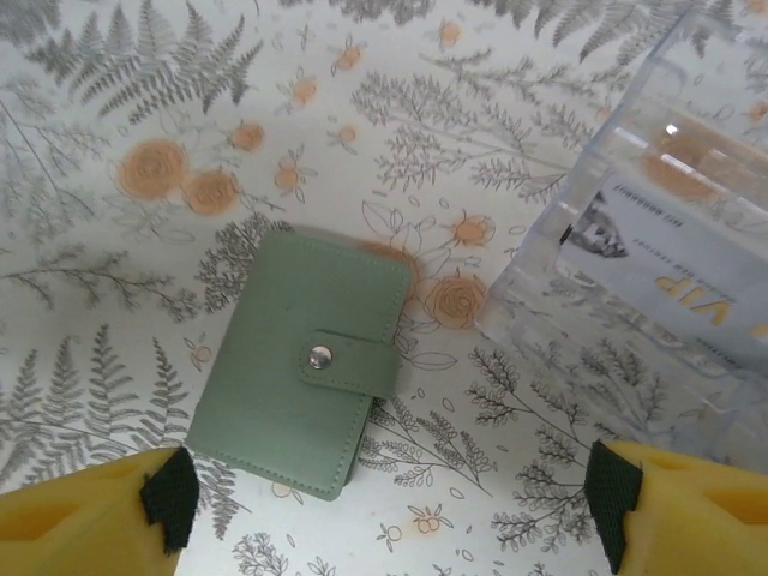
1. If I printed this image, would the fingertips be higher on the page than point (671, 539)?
Yes
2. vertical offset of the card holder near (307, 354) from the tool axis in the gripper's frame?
Down 3.8 centimetres
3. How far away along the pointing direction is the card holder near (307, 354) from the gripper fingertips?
10.0 centimetres
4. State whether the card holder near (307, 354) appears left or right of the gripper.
Left
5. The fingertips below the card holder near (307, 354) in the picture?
Yes
